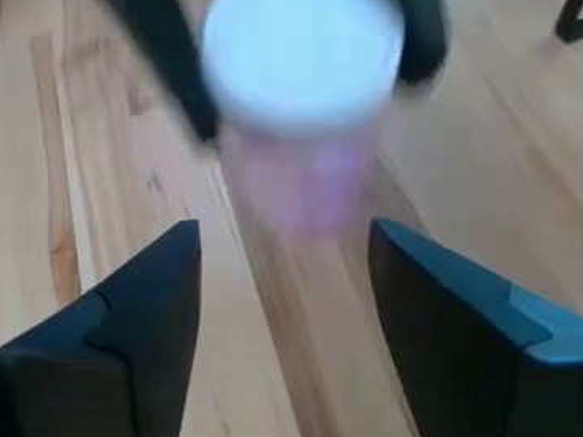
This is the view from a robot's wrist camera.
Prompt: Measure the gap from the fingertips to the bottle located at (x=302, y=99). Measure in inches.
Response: 1.3 inches

